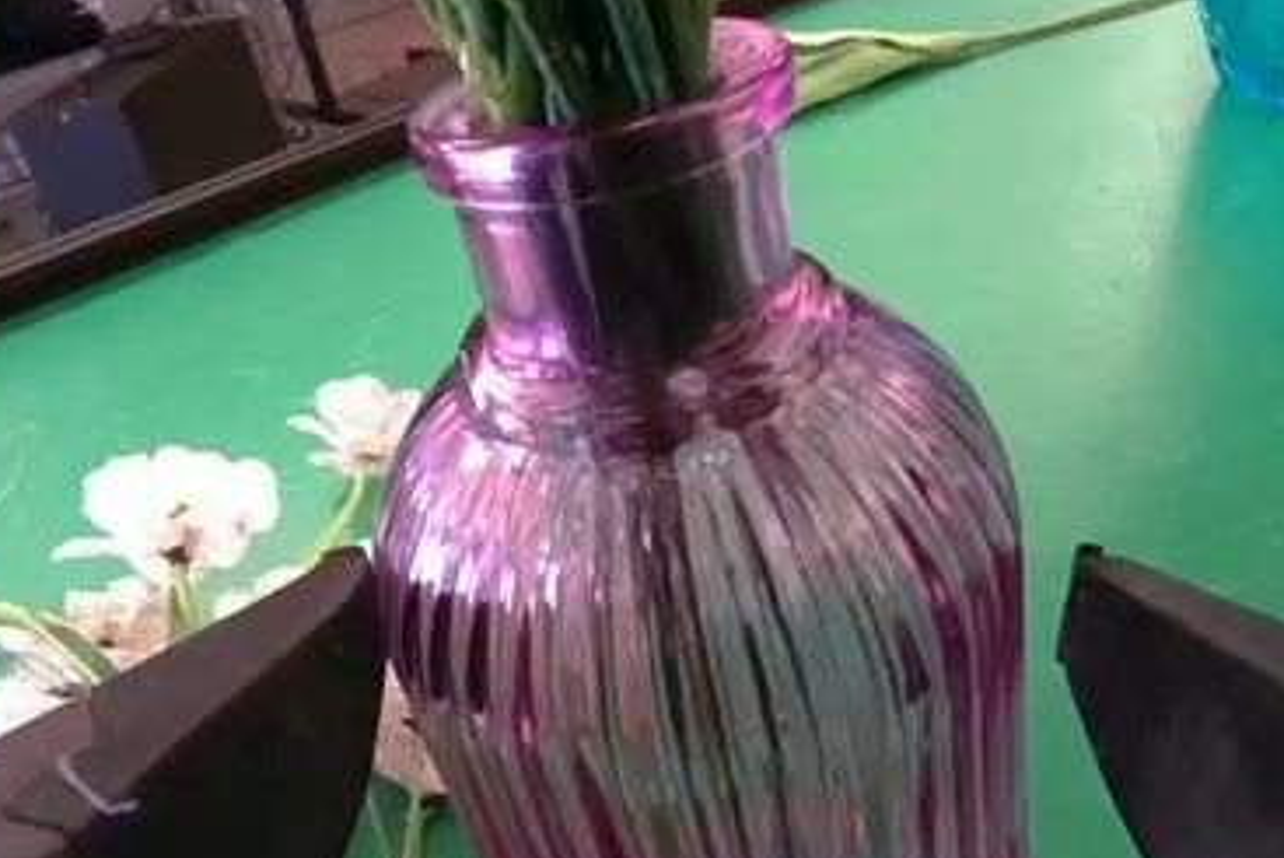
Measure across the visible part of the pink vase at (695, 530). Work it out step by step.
Real span ≈ 5.7 cm
Edges: (378, 547), (1017, 514)
Span in the image = sqrt((1017 - 378)^2 + (547 - 514)^2) = 640 px
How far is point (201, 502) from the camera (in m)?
0.21
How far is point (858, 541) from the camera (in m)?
0.09
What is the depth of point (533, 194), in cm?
8.5
